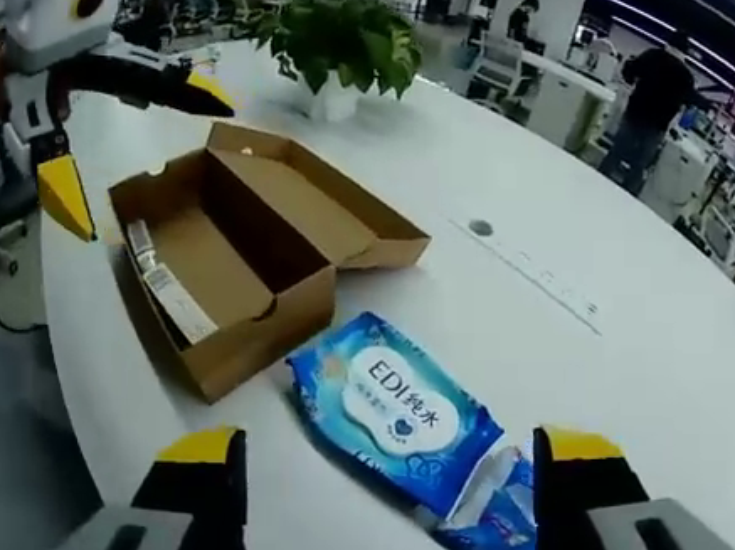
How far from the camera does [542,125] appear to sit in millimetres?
2657

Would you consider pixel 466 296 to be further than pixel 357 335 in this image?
Yes

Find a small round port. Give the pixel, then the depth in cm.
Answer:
(481, 229), 52.8 cm

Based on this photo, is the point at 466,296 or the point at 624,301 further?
the point at 624,301

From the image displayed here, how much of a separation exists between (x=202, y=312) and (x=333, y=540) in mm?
222

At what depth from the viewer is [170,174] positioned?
41.6 centimetres

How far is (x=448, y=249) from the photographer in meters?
0.482

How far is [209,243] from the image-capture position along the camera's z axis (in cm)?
43.1

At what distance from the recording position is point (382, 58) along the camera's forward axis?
0.583 meters

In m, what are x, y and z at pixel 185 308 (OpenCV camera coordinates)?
(-0.162, 0.029, 0.286)

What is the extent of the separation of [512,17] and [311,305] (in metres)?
5.619

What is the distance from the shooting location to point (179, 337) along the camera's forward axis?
279mm

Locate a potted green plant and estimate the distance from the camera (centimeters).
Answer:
[337,44], 58.1 centimeters

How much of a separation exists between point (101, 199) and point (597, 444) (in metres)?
0.684

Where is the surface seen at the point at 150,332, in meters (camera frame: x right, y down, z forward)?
(-0.238, 0.061, 0.332)

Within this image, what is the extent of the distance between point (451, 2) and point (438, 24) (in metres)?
0.484

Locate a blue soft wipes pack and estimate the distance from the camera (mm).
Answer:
[417, 423], 272 mm

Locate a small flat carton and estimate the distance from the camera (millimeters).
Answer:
(169,288), 298 millimeters

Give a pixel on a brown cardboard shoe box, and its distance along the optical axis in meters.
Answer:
(249, 263), 0.417 meters

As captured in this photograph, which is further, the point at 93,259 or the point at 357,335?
the point at 93,259

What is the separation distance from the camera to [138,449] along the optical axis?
24.5 cm

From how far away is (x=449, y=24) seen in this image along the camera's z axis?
4.735 metres
